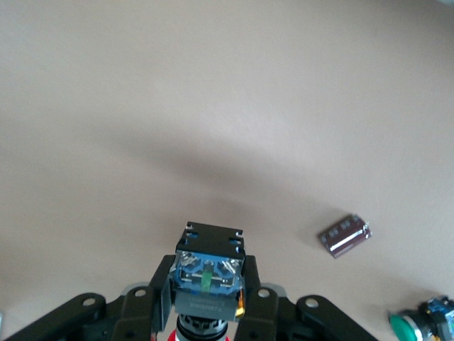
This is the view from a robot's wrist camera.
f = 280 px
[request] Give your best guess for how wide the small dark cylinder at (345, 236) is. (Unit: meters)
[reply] roughly 0.033 m
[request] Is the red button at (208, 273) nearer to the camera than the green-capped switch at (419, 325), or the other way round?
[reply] the red button
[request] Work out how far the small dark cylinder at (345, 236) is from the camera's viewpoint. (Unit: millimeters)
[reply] roughly 315 mm
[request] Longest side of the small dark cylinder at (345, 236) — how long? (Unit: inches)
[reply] roughly 2.2 in
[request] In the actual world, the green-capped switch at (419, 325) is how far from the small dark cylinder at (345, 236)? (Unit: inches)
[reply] roughly 5.7 in
